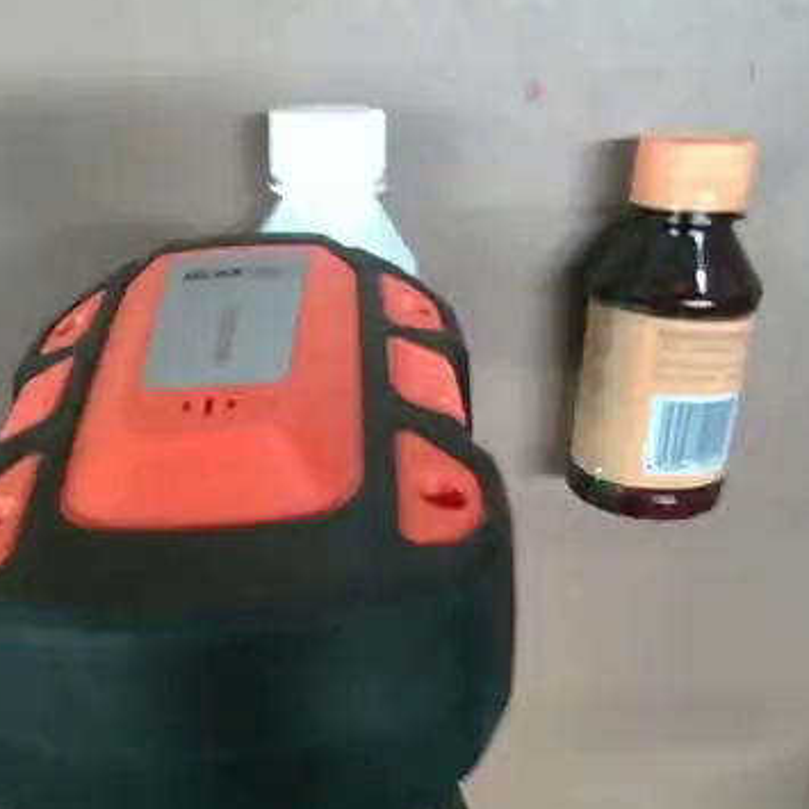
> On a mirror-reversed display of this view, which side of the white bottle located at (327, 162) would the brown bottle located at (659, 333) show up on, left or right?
left
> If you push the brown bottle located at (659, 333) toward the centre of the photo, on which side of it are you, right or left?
right
